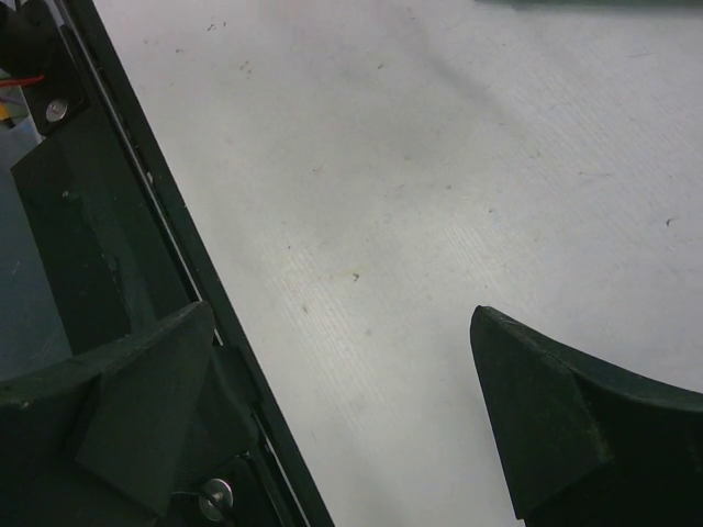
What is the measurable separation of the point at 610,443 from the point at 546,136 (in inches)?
11.92

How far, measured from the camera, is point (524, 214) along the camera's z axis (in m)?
0.320

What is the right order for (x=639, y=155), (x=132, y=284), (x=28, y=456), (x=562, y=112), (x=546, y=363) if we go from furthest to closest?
1. (x=132, y=284)
2. (x=562, y=112)
3. (x=639, y=155)
4. (x=546, y=363)
5. (x=28, y=456)

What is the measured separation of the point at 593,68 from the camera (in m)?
0.328

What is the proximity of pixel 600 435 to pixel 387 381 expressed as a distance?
255mm

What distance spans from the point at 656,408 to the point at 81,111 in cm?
57.0

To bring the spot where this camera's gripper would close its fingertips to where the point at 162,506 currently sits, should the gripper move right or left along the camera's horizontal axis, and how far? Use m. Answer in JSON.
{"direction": "left", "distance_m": 0.046}

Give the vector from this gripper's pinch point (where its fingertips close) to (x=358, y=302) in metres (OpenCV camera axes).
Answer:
(0.010, 0.013, 0.193)

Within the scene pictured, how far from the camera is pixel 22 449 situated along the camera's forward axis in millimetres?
63

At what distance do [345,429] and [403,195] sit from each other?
18.8cm

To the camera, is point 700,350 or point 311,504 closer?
point 700,350

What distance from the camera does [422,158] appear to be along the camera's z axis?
35.2cm

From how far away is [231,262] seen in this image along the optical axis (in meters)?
0.384

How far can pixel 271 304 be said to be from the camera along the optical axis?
36.4 centimetres

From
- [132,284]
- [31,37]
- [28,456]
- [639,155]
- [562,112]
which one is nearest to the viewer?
[28,456]

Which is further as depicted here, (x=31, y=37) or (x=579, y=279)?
(x=31, y=37)

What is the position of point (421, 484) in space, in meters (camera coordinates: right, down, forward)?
(0.051, 0.157, 0.302)

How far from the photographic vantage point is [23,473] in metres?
0.064

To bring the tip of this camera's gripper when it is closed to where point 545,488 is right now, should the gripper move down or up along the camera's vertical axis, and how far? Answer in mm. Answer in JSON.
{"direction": "down", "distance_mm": 32}

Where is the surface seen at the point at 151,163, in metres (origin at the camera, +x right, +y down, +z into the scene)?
(-0.203, -0.102, 0.441)

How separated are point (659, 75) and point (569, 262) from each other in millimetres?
155

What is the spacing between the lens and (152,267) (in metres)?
0.407

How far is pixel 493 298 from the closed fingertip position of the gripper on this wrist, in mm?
197

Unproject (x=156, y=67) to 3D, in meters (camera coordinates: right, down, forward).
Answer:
(-0.208, -0.210, 0.463)

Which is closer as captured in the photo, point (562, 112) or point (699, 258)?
point (699, 258)

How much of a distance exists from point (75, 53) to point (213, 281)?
347 millimetres

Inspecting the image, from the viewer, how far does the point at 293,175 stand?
385 millimetres
